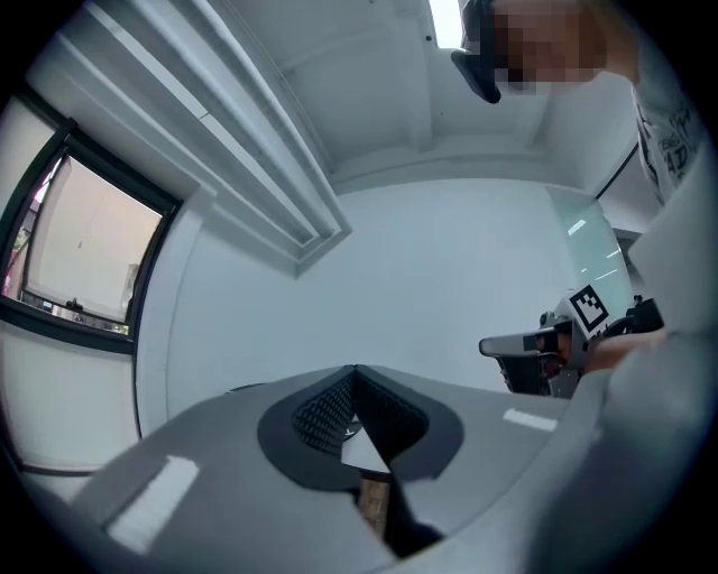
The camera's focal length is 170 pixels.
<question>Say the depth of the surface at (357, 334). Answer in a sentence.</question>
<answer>The camera is separated from the surface at (357, 334) by 1.20 m.</answer>
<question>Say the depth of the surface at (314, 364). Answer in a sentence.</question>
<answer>The camera is separated from the surface at (314, 364) by 1.23 m.</answer>
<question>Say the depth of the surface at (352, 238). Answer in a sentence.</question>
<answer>The camera is separated from the surface at (352, 238) by 1.46 m.</answer>
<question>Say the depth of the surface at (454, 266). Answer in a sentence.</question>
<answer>The camera is separated from the surface at (454, 266) by 1.12 m.</answer>
